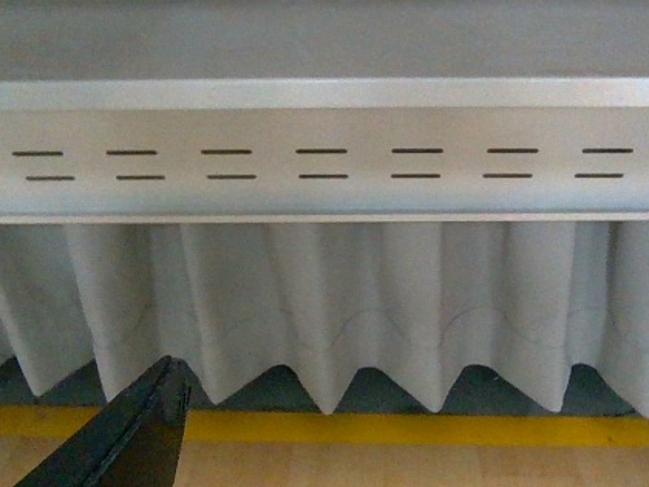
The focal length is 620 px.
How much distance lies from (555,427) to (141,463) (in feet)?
2.616

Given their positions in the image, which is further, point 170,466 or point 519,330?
point 519,330

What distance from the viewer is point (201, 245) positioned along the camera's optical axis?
72.5 cm

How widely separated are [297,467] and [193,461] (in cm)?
13.1

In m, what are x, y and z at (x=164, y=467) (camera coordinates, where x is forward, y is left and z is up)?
(0.093, 0.024, -0.033)

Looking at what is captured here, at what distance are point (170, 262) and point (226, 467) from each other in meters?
0.265

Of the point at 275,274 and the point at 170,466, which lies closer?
the point at 170,466

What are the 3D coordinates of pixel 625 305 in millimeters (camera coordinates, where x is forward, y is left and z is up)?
(717, -359, -74)

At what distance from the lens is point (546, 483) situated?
73.5 centimetres

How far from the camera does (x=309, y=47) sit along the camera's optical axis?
44.4 cm

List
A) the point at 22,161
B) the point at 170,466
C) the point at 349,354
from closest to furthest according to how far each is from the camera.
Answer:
the point at 170,466
the point at 22,161
the point at 349,354

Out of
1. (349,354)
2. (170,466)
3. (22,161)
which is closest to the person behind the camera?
(170,466)

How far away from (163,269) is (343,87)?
463 mm

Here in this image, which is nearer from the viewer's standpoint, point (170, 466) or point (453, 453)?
point (170, 466)

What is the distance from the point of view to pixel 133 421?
8.5cm

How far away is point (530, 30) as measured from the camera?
0.447 m

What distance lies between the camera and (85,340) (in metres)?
0.827

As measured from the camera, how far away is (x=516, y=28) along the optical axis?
448mm

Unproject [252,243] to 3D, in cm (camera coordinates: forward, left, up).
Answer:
(76.6, 8.8, 0.1)

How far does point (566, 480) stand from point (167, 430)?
0.760 m

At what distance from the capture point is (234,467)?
2.556 ft

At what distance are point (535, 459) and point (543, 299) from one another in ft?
0.681

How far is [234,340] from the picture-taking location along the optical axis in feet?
2.499
